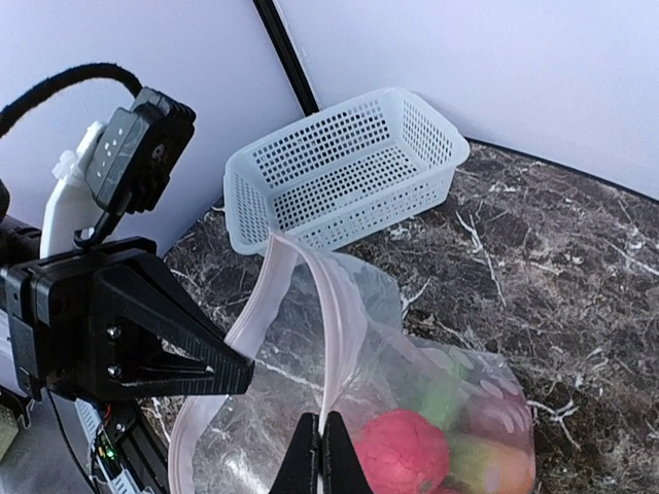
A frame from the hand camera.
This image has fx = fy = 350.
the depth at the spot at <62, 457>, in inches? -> roughly 17.2 in
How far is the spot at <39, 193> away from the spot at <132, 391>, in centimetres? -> roughly 56.9 cm
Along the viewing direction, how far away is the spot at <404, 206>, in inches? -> roughly 18.9 in
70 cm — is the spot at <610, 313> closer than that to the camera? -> yes
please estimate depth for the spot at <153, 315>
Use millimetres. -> roughly 134 mm
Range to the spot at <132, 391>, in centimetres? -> roughly 14.0 cm
